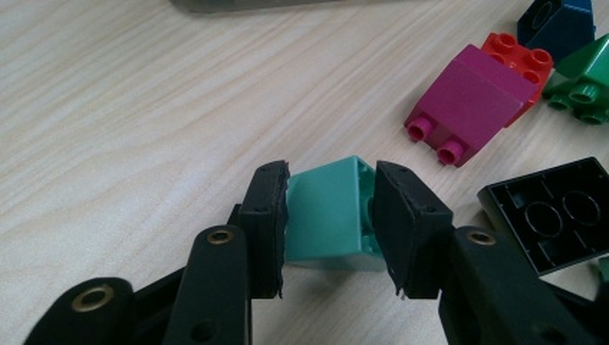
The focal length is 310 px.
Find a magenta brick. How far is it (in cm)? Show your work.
Location: (479, 94)
Endpoints: (435, 80), (498, 130)
Span in pixels = √((498 − 435)² + (130 − 80)²) = 80 px
Real span ≈ 3.1 cm
Distance from the camera = focal length × real span / span in pixels = 310 × 3.1 / 80 = 12.0 cm
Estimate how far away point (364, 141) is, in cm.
14.1
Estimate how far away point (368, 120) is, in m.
0.147
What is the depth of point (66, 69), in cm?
14.8
